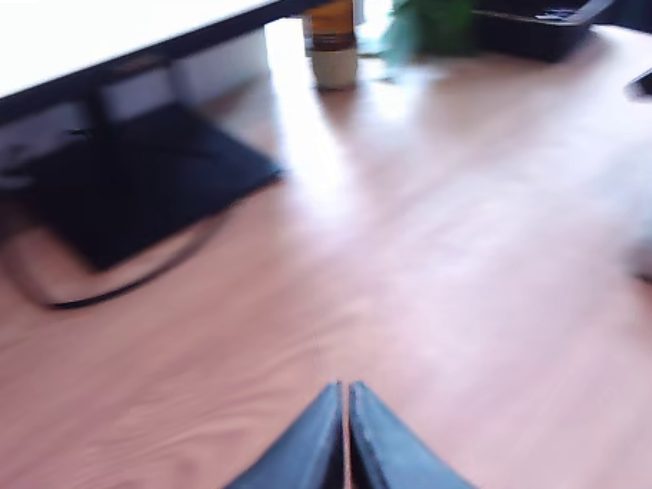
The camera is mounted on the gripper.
### Tell me the distance from the viewpoint to the surface at (412,175). Measure in meters.
0.531 m.

### Could you work out the distance between the surface at (298,298) and the surface at (496,107) in meters?
0.305 m.

### depth check: the surface at (496,107) vs the surface at (298,298), which is farther
The surface at (496,107).

### How far from the camera would you say the surface at (23,309) is in meters?
0.428 m.

